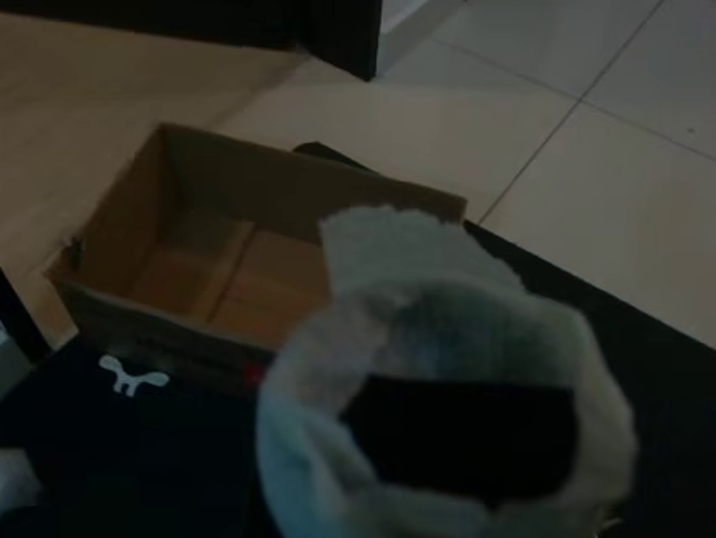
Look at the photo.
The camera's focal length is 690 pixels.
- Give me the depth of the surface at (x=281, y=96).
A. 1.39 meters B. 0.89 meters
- A.
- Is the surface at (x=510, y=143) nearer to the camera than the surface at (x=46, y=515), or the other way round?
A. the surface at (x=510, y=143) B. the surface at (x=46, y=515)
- B.
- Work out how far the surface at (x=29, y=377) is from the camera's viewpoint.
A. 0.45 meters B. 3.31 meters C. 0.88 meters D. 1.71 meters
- C.
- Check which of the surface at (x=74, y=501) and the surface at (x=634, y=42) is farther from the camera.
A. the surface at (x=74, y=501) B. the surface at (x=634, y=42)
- B.
